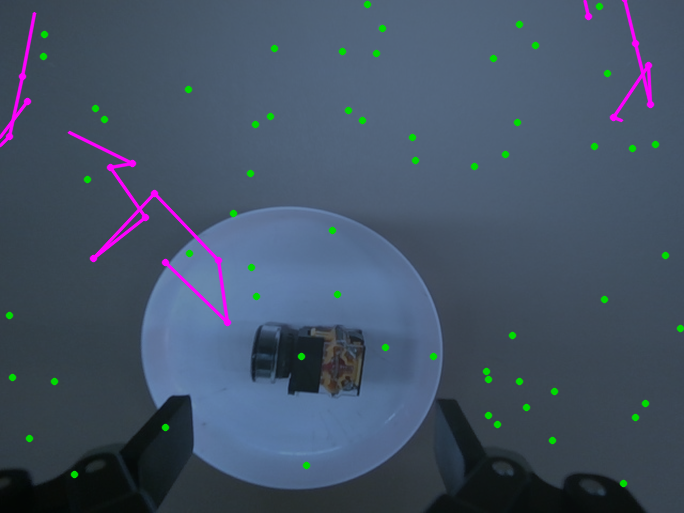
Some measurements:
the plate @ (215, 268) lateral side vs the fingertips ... left
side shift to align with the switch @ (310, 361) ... left: 8 millimeters
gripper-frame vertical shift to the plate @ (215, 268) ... up: 42 millimeters
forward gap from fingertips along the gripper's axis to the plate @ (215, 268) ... 101 millimeters
